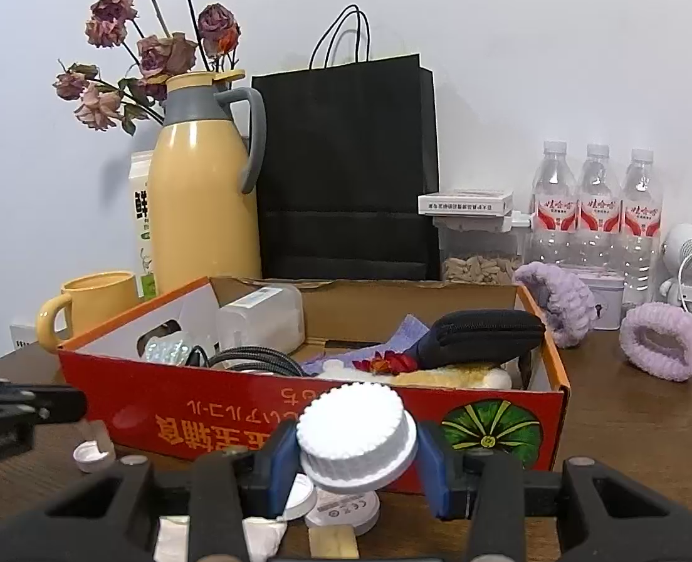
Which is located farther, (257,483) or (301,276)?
(301,276)

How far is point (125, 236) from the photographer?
89.0 cm

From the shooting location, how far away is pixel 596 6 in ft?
1.687

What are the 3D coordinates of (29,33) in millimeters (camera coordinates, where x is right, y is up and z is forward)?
(-834, 676, 891)

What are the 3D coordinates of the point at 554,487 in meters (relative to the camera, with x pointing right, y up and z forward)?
(0.044, -0.043, 0.084)

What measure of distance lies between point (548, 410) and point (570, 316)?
0.821 ft

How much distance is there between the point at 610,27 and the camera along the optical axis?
0.515m

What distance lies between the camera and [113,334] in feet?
1.111

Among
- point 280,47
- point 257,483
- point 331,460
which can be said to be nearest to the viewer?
point 257,483

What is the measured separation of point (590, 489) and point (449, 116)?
0.634 metres

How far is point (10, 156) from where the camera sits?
99.5cm

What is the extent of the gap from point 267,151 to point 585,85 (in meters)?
0.459

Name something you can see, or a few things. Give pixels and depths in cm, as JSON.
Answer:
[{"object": "red box", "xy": [232, 420], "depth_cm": 25.2}]

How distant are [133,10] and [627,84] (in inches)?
27.22

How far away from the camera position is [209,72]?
502 millimetres

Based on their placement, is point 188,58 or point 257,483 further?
point 188,58

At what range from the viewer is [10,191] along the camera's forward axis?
1.020m

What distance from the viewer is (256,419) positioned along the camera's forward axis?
24.7 centimetres
